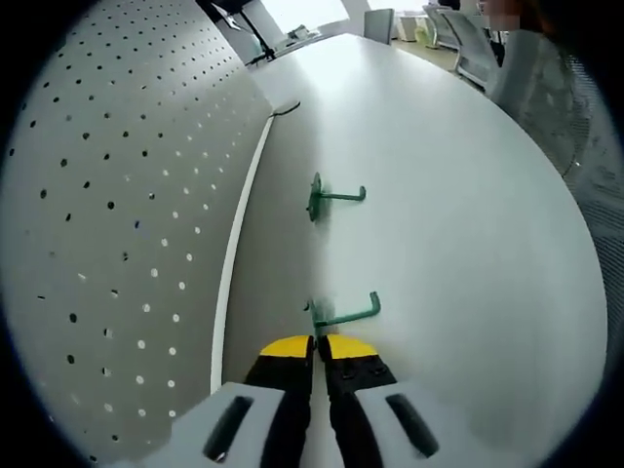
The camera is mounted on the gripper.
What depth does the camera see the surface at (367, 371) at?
2.6 in
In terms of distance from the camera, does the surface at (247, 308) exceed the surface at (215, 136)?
No
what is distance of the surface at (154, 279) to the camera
4.2 in
